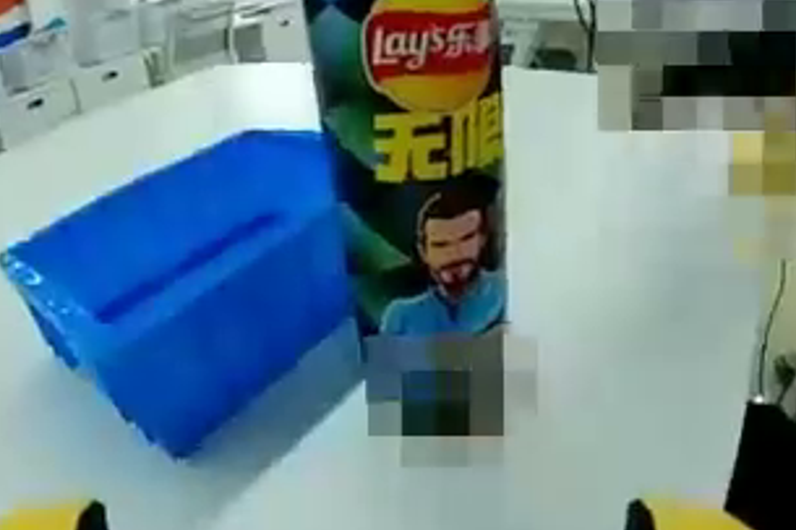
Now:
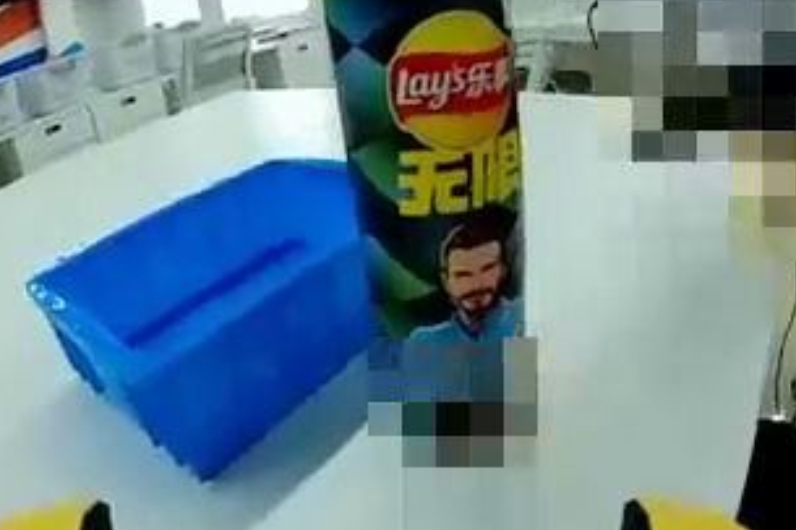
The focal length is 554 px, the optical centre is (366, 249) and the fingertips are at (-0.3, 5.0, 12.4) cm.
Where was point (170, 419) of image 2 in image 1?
[141, 394]
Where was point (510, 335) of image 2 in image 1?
[491, 309]
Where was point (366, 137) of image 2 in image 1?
[339, 97]
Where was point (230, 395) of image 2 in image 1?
[203, 370]
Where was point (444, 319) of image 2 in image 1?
[422, 291]
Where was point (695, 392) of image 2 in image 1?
[684, 368]
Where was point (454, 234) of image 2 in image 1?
[432, 202]
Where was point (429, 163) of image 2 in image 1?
[406, 126]
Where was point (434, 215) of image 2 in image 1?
[411, 182]
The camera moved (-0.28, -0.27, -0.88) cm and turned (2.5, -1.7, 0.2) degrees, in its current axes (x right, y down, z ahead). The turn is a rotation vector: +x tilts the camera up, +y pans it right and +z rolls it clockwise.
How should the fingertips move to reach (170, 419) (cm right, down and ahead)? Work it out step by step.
In image 1: (141, 394)
Lens distortion: too large to triangulate
Depth by eye ≈ 22.1 cm
Right of the camera ≈ -8.5 cm
Down from the camera ≈ 7.4 cm
From the fingertips = (right, down, depth) − fingertips = (-8.5, 7.4, 22.1) − (-0.3, 5.0, 12.4) = (-8.2, 2.4, 9.7) cm
Would the fingertips close on that exact spot? no
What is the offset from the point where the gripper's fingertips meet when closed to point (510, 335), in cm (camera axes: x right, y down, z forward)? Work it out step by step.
In image 1: (491, 309)
Lens distortion: small
Without the rotation = (491, 309) rotated by (-2.5, 1.7, -0.2) degrees = (509, 334)
Parallax in x = 509 − 510 = -1 px, too small to triangulate
Depth by eye ≈ 22.5 cm
Right of the camera ≈ 6.0 cm
Down from the camera ≈ 3.6 cm
From the fingertips = (right, down, depth) − fingertips = (6.0, 3.6, 22.5) − (-0.3, 5.0, 12.4) = (6.3, -1.4, 10.1) cm
Would the fingertips close on that exact spot? no
